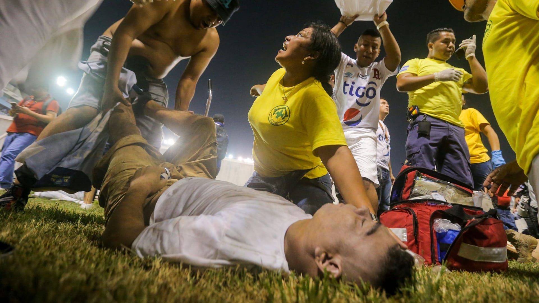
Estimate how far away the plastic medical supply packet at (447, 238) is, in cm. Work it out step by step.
Edges: (440, 218), (440, 262)
Real size ≈ 32.4 cm
Size in the image = 262 - 218 = 44 px
Focal length ≈ 250 px
Distance = focal length * real size / size in the image = 250 * 32.4 / 44 = 184.1 cm
